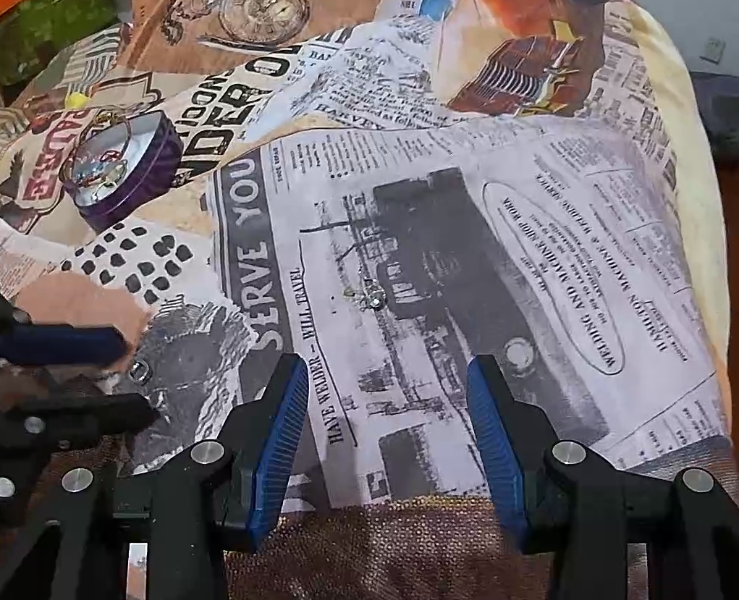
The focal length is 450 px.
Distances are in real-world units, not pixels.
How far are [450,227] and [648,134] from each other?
25.1 centimetres

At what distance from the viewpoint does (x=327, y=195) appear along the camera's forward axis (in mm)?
238

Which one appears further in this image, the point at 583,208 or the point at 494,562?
the point at 583,208

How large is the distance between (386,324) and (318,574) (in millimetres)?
110

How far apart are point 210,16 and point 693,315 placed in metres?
0.63

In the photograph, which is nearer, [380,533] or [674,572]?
[674,572]

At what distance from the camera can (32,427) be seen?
112 millimetres

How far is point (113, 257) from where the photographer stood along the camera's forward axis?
8.32 inches

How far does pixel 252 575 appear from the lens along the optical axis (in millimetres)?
118

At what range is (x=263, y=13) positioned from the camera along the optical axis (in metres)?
0.51

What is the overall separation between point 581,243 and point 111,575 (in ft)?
0.75

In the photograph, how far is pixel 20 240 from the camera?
0.29 metres

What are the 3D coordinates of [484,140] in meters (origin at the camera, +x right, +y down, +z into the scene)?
(0.073, -0.100, 0.264)

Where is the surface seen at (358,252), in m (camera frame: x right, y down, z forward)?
(-0.005, -0.024, 0.222)

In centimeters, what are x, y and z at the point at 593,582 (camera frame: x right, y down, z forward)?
(3.1, 4.2, 4.9)

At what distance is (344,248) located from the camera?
0.22m

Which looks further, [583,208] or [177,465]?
[583,208]

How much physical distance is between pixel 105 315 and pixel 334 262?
4.68 inches

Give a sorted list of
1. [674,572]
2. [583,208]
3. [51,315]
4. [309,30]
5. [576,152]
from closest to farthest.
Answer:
[674,572], [51,315], [583,208], [576,152], [309,30]

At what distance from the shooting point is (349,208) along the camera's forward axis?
237mm

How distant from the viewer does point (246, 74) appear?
35.2 centimetres

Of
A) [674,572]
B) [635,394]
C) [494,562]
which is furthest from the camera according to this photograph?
[635,394]

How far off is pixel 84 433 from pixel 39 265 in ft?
0.72
